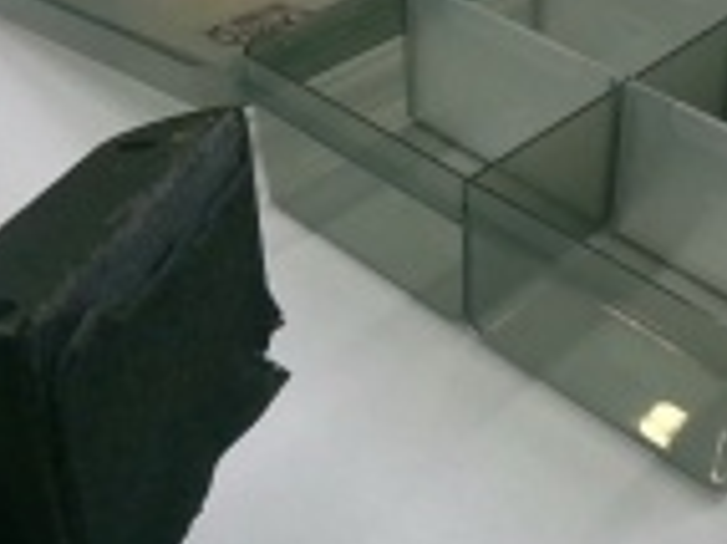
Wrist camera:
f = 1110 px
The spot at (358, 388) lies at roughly 8.7 inches from the camera.
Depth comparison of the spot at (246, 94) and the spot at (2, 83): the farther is the spot at (2, 83).
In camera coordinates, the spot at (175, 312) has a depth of 3.5 inches.
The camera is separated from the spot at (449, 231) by 8.3 inches.
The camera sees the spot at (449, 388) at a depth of 8.6 inches.
